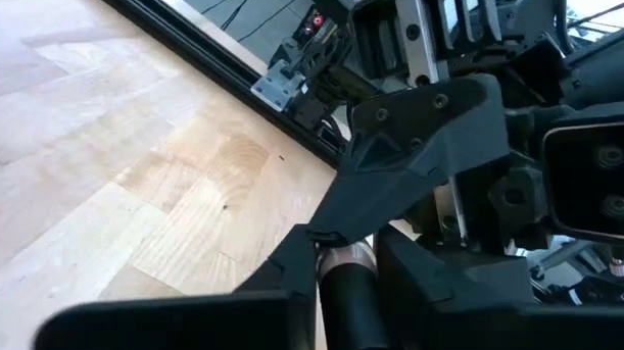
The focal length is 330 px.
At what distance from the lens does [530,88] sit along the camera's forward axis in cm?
18.6

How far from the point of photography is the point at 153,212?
245mm

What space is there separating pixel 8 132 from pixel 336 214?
0.246 meters

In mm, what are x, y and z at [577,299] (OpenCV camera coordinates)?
(482, 226, 588)

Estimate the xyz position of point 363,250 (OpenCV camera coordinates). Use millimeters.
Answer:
(14, 21, 92)

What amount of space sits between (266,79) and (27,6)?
0.866 ft

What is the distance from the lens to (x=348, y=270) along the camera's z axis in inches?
3.30

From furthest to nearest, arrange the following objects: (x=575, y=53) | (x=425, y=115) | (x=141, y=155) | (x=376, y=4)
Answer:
(x=141, y=155)
(x=575, y=53)
(x=376, y=4)
(x=425, y=115)

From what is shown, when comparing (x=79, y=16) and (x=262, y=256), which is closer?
(x=262, y=256)

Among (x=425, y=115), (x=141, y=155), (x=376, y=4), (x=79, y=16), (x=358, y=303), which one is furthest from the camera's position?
(x=79, y=16)

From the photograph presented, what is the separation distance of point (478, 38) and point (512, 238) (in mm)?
82

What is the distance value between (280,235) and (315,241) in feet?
0.746

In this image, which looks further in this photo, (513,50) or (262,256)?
(262,256)

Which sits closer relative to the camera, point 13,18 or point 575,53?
point 575,53

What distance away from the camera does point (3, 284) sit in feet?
0.543

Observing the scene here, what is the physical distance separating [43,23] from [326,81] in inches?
11.57

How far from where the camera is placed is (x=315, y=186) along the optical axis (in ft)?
1.342

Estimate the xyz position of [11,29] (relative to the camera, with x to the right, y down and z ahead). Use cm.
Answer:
(-25.5, -12.4, 28.2)

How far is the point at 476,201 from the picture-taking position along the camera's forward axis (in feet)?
0.448

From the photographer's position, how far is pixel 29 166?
0.696ft

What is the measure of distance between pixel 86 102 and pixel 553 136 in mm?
324

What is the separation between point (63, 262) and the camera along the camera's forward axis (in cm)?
18.7

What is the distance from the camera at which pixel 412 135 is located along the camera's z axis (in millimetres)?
126
